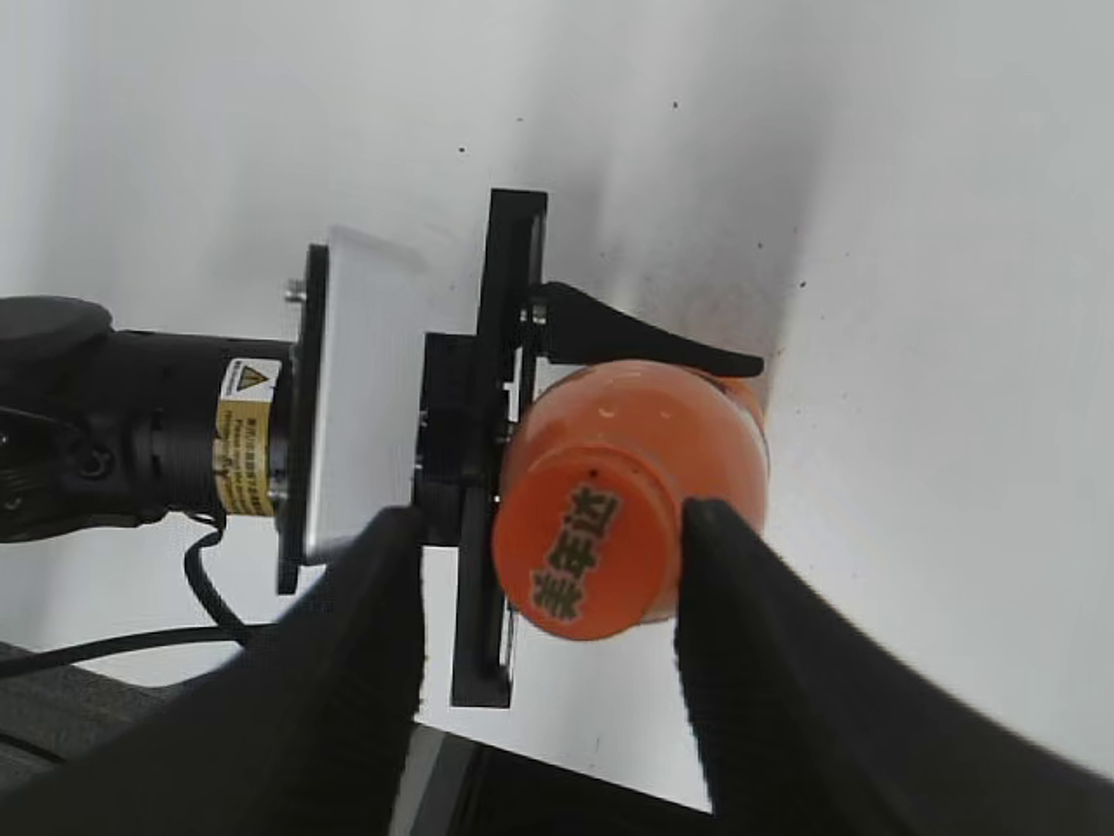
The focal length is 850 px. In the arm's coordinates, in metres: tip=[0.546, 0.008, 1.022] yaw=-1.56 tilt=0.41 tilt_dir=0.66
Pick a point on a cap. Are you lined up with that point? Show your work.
Cap: at (582, 549)
Going straight down, the gripper lands at: (574, 538)
Gap right in the picture ≈ 0.001 m
Gap up in the picture ≈ -0.001 m
Picture right, in the arm's axes = (cos(yaw), sin(yaw)) = (cos(-1.56), sin(-1.56)) = (0.011, -1.000)
Picture up, in the arm's axes = (-sin(yaw), cos(yaw)) = (1.000, 0.011)
Move = gap right · picture right + gap up · picture up = 0.001 · (0.011, -1.000) + (-0.001) · (1.000, 0.011) = (-0.001, -0.001) m
New position = tip + move = (0.546, 0.008) + (-0.001, -0.001) = (0.545, 0.007) m
Length of the move = √((-0.001)² + (-0.001)²) = 0.001 m
Lined up (within 0.02 m)? 0.001 < 0.02, so yes
